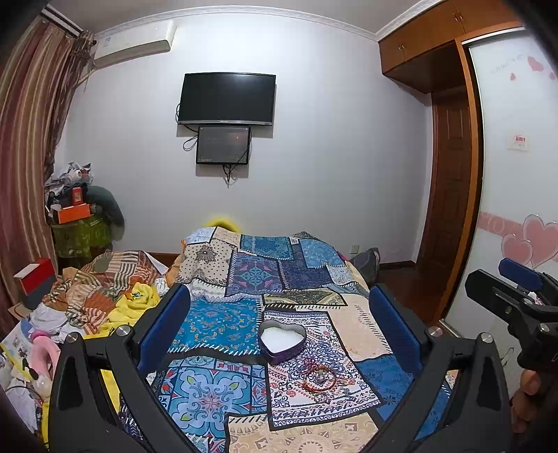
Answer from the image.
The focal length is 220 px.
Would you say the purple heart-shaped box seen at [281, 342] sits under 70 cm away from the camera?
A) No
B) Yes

B

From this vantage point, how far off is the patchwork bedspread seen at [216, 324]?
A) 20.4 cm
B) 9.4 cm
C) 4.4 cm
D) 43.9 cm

D

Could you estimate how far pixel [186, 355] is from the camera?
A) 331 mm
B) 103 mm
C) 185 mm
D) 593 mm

A

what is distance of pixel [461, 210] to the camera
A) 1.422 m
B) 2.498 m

A

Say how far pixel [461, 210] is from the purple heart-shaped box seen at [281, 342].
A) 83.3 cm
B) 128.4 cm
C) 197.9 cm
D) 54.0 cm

C

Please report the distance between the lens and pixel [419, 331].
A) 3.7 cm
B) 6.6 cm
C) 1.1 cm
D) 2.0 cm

B

